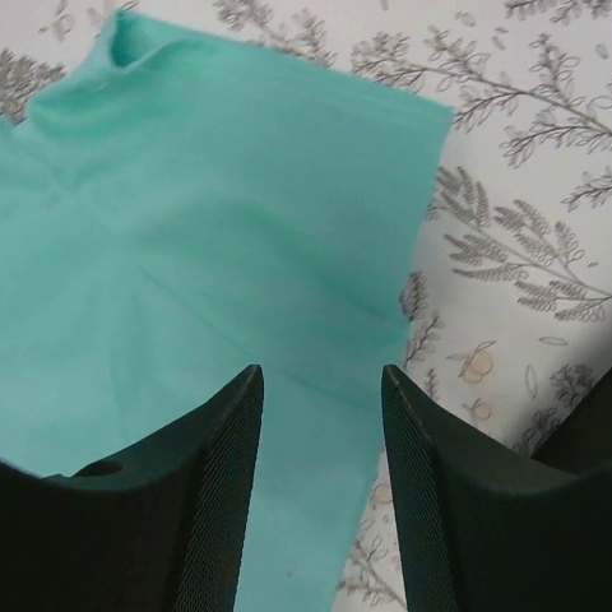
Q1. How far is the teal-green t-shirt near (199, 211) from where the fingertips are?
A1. 9.5 centimeters.

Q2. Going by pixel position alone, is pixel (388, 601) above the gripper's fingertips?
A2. No.

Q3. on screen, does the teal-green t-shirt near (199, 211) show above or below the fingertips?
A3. Above.

